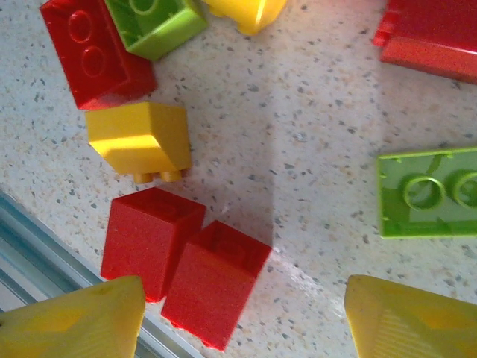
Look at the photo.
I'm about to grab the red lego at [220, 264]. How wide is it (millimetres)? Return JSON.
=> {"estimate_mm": 31}
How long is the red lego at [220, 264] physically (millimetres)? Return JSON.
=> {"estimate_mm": 47}
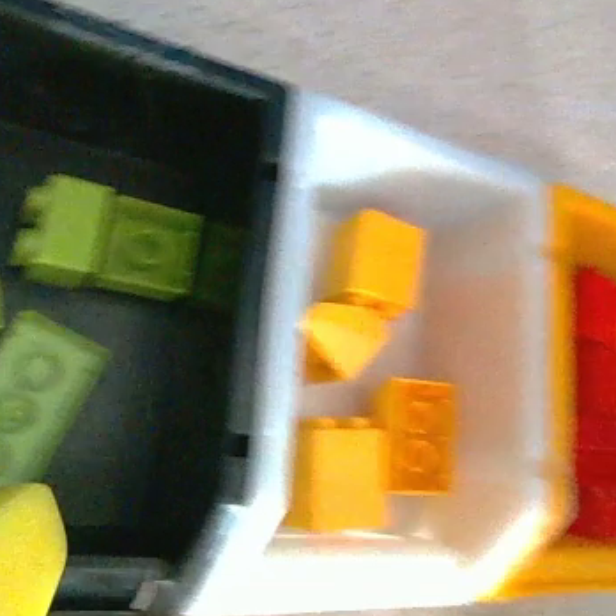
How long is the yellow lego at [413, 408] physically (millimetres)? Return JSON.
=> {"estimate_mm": 47}
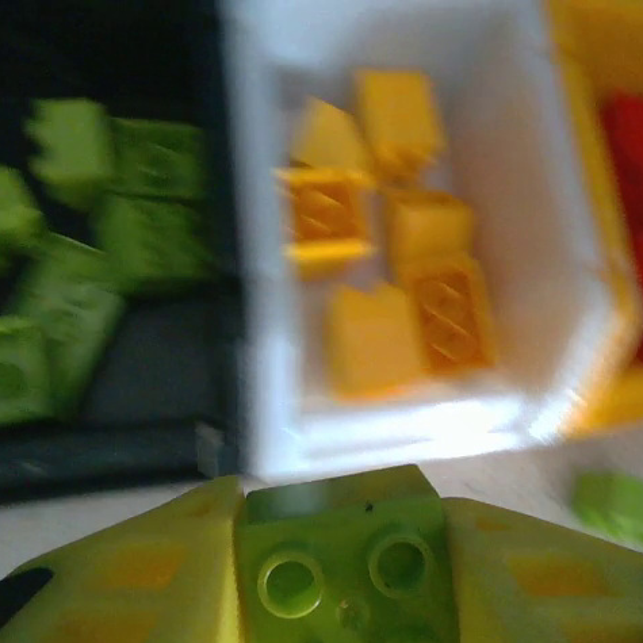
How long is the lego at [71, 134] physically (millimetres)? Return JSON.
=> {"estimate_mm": 39}
